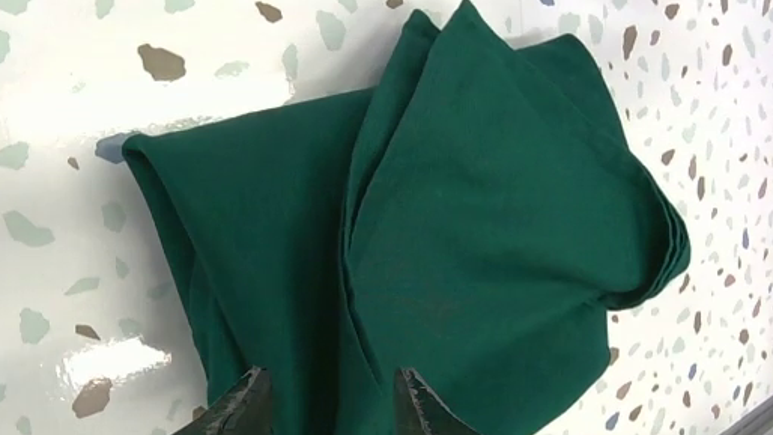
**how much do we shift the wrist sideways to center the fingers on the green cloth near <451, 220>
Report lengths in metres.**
From here, 0.048 m right.

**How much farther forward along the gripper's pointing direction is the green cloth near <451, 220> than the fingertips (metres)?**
Around 0.117 m to go.

